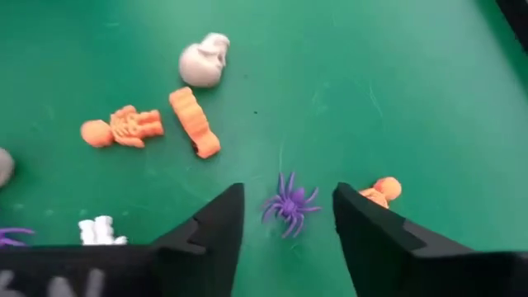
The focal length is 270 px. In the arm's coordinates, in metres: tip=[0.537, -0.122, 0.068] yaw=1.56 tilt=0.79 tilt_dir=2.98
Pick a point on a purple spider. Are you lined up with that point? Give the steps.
Purple spider: at (289, 202)
Where the gripper would land, going straight down: (276, 210)
Error right in the image ≈ 0.007 m
Error up in the image ≈ 0.004 m
Image right, in the arm's axes = (cos(yaw), sin(yaw)) = (cos(1.56), sin(1.56)) = (0.011, 1.000)
Image up, in the arm's axes = (-sin(yaw), cos(yaw)) = (-1.000, 0.011)
Move = error right × image right + error up × image up = 0.007 × (0.011, 1.000) + 0.004 × (-1.000, 0.011) = (-0.004, 0.007) m
Target = tip + move = (0.537, -0.122) + (-0.004, 0.007) = (0.533, -0.115) m
Length of the move = √((-0.004)² + 0.007²) = 0.008 m
Lined up (within 0.02 m)? 0.008 < 0.02, so yes
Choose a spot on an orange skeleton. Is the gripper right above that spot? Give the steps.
Orange skeleton: at (124, 128)
Where the gripper would land, going straight down: (276, 210)
Error right in the image ≈ -0.078 m
Error up in the image ≈ 0.035 m
Image right, in the arm's axes = (cos(yaw), sin(yaw)) = (cos(1.56), sin(1.56)) = (0.011, 1.000)
Image up, in the arm's axes = (-sin(yaw), cos(yaw)) = (-1.000, 0.011)
Move = error right × image right + error up × image up = -0.078 × (0.011, 1.000) + 0.035 × (-1.000, 0.011) = (-0.036, -0.078) m
Target = tip + move = (0.537, -0.122) + (-0.036, -0.078) = (0.501, -0.200) m
Length of the move = √((-0.036)² + (-0.078)²) = 0.086 m
Lined up (within 0.02 m)? 0.086 ≥ 0.02, so no
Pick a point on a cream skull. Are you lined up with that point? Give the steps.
Cream skull: at (203, 63)
Where the gripper would land, going straight down: (276, 210)
Error right in the image ≈ -0.044 m
Error up in the image ≈ 0.070 m
Image right, in the arm's axes = (cos(yaw), sin(yaw)) = (cos(1.56), sin(1.56)) = (0.011, 1.000)
Image up, in the arm's axes = (-sin(yaw), cos(yaw)) = (-1.000, 0.011)
Move = error right × image right + error up × image up = -0.044 × (0.011, 1.000) + 0.070 × (-1.000, 0.011) = (-0.070, -0.043) m
Target = tip + move = (0.537, -0.122) + (-0.070, -0.043) = (0.467, -0.165) m
Length of the move = √((-0.070)² + (-0.043)²) = 0.082 m
Lined up (within 0.02 m)? 0.082 ≥ 0.02, so no
